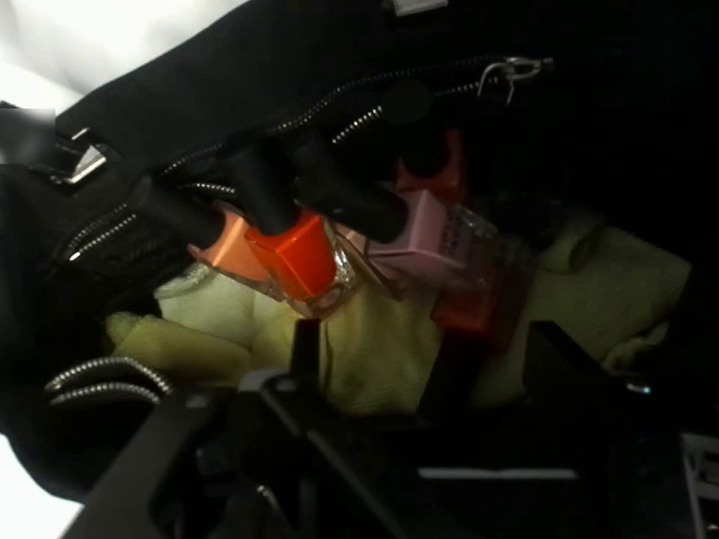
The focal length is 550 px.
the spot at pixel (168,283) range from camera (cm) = 25
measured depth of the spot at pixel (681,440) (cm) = 10
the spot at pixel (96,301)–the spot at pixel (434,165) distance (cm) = 16
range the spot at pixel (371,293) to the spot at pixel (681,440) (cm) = 15
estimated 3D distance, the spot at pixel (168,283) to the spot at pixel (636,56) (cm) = 20
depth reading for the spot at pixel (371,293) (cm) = 24
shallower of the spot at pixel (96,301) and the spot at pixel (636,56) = spot at pixel (636,56)
